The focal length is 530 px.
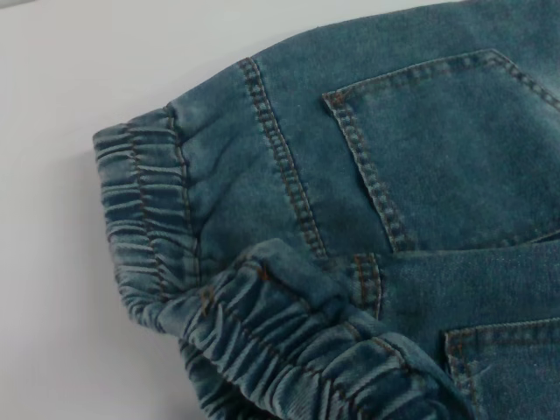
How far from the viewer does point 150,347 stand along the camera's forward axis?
26.5 cm

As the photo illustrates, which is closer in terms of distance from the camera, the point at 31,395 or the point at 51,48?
the point at 31,395

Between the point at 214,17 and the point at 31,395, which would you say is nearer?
the point at 31,395

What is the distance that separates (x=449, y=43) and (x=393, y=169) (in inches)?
4.10

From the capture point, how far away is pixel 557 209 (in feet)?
0.962

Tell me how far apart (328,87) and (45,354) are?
0.713ft

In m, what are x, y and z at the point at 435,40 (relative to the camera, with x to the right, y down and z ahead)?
(0.105, -0.112, 0.348)

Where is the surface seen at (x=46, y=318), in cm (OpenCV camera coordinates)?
(-11.2, 5.2, 26.5)

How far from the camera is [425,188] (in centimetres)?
30.1

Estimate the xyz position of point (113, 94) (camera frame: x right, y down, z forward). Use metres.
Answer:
(-0.097, -0.072, 0.324)

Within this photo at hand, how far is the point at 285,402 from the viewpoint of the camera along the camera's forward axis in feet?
0.777

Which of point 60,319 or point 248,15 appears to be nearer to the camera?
point 60,319

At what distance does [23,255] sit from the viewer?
279 mm

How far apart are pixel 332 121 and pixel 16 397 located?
0.221 m

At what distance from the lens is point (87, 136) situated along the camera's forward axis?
0.312 metres

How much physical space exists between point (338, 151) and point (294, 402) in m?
0.144

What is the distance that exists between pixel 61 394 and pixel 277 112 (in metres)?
0.191

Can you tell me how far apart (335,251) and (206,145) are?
0.322ft

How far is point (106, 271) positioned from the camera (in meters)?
0.279

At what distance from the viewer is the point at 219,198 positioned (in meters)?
0.297

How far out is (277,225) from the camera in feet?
0.949
